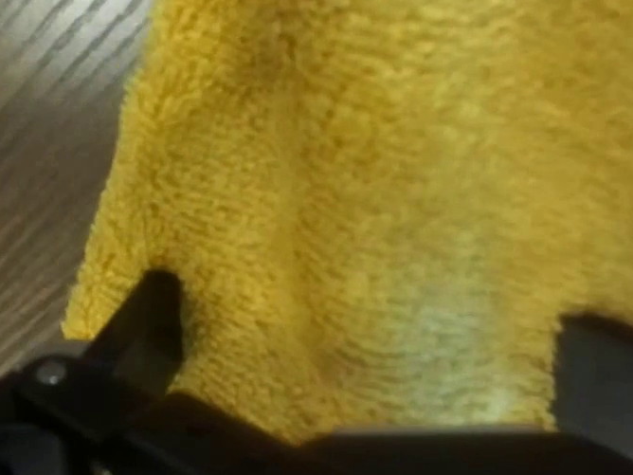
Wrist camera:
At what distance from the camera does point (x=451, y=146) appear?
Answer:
Approximately 13.7 centimetres.
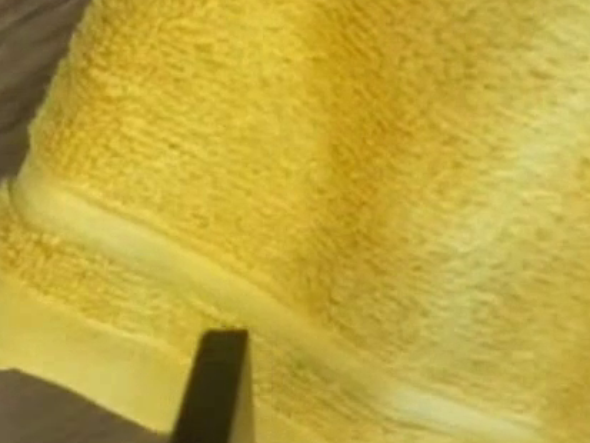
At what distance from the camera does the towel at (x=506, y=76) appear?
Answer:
Approximately 20.0 centimetres.
